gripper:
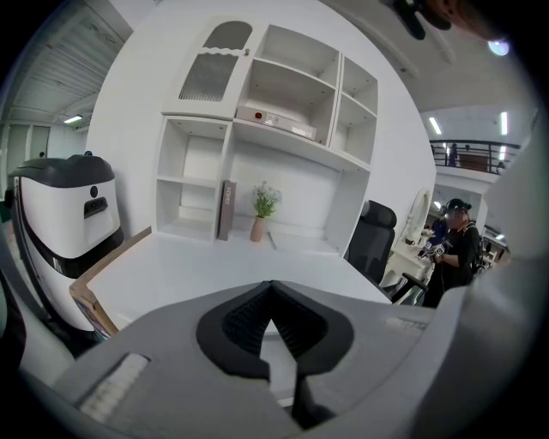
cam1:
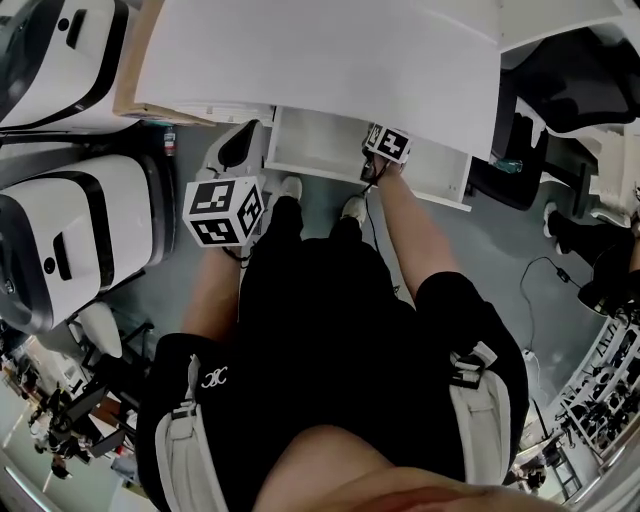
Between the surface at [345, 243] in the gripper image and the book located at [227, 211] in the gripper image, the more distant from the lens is the surface at [345, 243] in the gripper image.
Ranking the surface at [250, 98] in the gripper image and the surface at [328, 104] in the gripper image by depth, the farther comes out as the surface at [250, 98] in the gripper image.
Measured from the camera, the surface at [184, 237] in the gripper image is 19.6 inches away.
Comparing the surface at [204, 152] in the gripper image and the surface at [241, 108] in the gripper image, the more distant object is the surface at [204, 152] in the gripper image.
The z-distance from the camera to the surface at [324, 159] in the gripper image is 25.8 inches.
